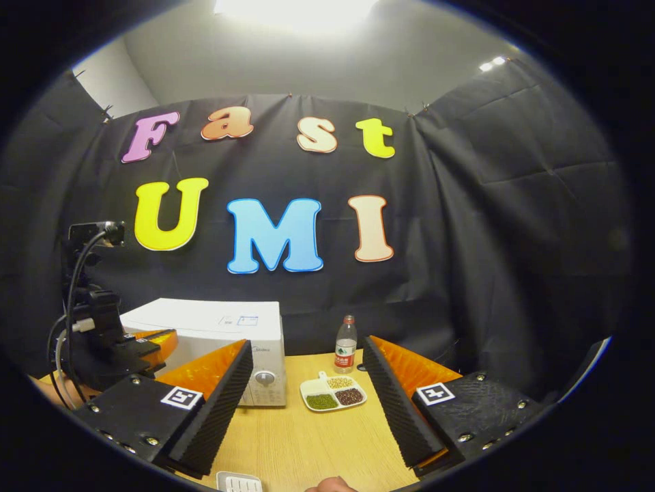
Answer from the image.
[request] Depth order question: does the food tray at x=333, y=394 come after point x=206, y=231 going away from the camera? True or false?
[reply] false
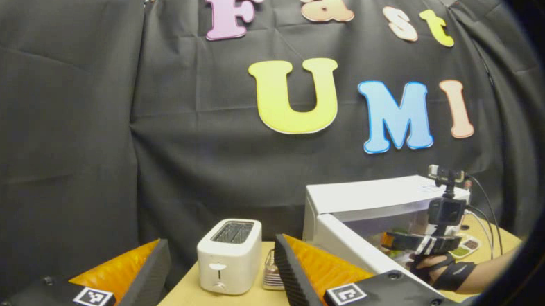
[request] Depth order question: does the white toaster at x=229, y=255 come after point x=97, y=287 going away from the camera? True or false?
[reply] true
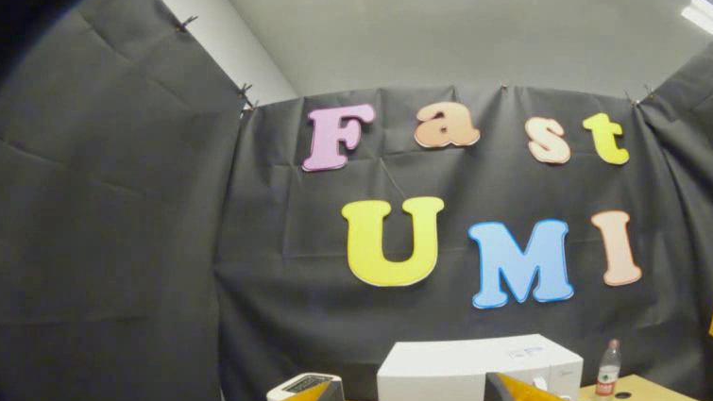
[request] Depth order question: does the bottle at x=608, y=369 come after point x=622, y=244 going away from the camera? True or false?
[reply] false
